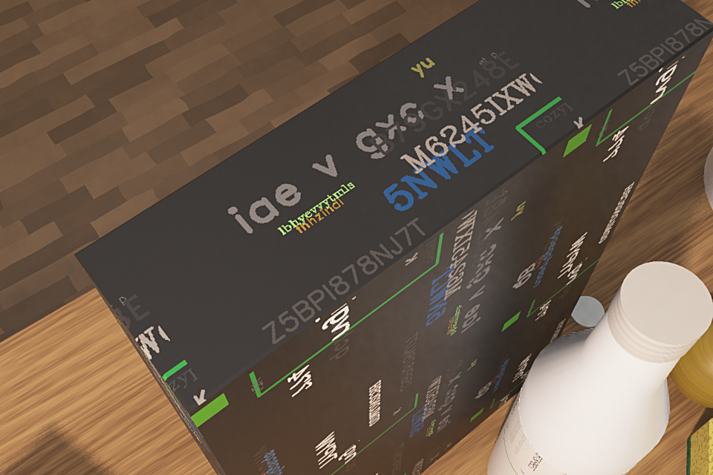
What distance is the coin at (587, 312) from the camera at?
(1) 35.6 cm (2) 51.8 cm
2
What depth would a depth sensor at the camera report for the surface at (411, 447)?
(1) 39.6 cm (2) 22.7 cm (3) 13.0 cm
1
How far is the bottle at (606, 381) from where the picture was taken?
(1) 47.0 cm (2) 30.2 cm (3) 73.0 cm
2
depth of the surface at (497, 447)
(1) 43.6 cm (2) 20.8 cm
1
I want to know how far the surface at (437, 201) is from the camera.
(1) 4.0 cm (2) 7.1 cm (3) 12.3 cm (4) 21.6 cm
4
From the camera, how far is the surface at (196, 166)?
(1) 246.1 cm (2) 131.5 cm
2
Depth estimate for the surface at (147, 205), please.
(1) 70.8 cm (2) 127.9 cm
2
